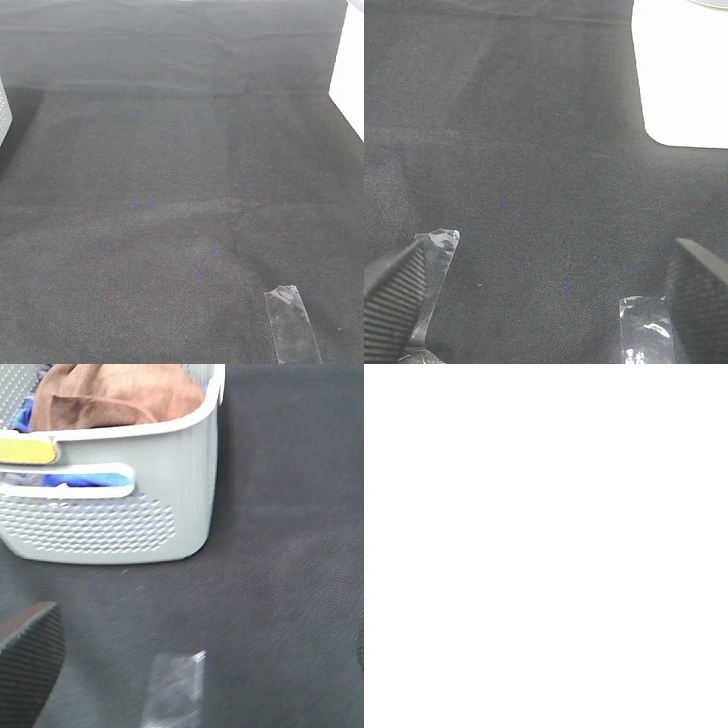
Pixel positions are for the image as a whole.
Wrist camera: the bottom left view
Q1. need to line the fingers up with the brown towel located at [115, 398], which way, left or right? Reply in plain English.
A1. To bring the tool in line with the brown towel located at [115, 398], nudge it left.

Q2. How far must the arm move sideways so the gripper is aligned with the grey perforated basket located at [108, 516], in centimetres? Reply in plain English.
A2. To line the gripper up with the grey perforated basket located at [108, 516], it needs to move 9.2 cm to the left.

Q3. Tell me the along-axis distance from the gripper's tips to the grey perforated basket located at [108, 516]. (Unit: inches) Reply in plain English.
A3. For the fingertips to be even with the grey perforated basket located at [108, 516], the arm must advance 8.9 in.

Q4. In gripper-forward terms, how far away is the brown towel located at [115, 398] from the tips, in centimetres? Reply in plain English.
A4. In the pointing direction, the distance still to close between the jaws and the brown towel located at [115, 398] is 38.2 cm.

